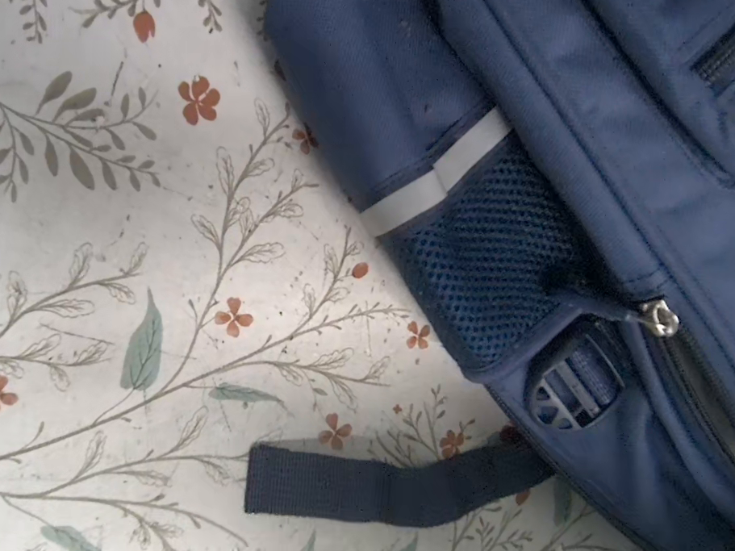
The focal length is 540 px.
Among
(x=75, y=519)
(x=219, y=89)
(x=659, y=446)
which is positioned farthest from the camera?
(x=659, y=446)

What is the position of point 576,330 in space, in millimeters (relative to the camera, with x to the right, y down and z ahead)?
(78, 21, 222)

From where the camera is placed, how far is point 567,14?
177 millimetres

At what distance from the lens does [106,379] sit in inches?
7.32

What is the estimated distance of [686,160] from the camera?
0.182m

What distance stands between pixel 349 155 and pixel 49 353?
0.412 feet

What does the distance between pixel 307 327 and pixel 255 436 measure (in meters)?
0.047

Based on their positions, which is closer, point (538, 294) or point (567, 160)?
point (567, 160)

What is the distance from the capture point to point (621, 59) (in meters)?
0.178

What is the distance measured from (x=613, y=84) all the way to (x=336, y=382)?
13.7cm

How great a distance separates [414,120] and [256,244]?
73 mm

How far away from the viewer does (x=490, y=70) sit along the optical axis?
0.187m

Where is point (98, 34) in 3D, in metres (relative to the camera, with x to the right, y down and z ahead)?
(-0.099, -0.082, 0.193)

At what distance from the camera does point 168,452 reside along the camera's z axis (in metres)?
0.194

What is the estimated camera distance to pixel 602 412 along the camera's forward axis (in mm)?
225

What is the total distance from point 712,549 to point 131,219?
27.2 centimetres

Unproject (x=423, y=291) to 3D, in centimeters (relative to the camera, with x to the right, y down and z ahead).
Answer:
(1.9, 0.6, 20.5)

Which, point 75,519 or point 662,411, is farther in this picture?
point 662,411

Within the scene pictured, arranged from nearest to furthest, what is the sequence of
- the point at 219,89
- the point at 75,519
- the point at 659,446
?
the point at 75,519
the point at 219,89
the point at 659,446

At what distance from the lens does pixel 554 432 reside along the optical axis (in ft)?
0.738

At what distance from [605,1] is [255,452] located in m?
0.180

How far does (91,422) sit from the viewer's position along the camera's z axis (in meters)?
0.182
